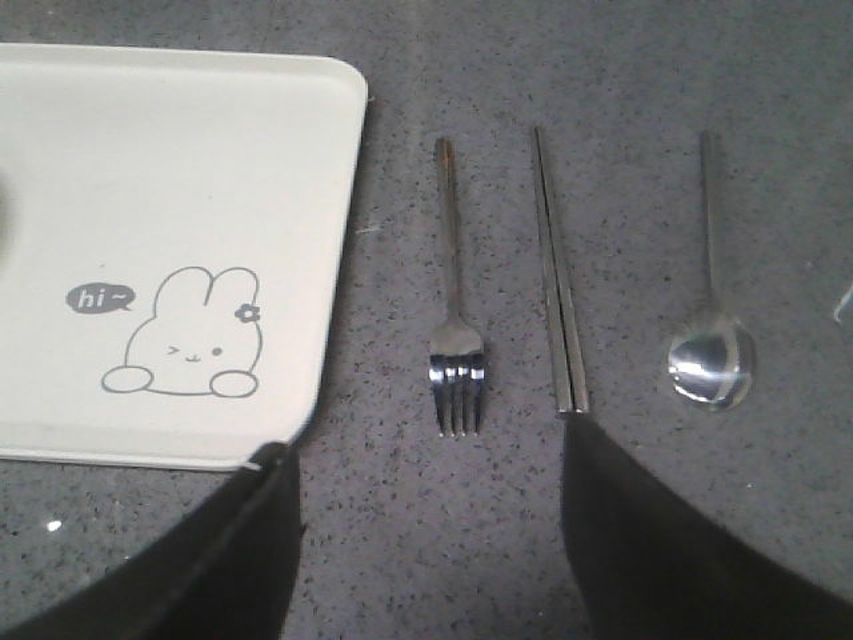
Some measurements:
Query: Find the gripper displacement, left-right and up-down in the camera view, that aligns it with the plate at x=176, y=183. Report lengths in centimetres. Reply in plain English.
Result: Adjust 14 cm left and 1 cm up.
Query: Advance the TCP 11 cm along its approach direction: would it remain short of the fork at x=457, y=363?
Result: Yes
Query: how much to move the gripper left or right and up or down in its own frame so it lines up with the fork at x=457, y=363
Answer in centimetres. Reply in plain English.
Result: Shift 1 cm right and 6 cm down.
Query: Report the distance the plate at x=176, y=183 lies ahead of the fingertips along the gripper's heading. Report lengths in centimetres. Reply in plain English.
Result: Approximately 26 cm.
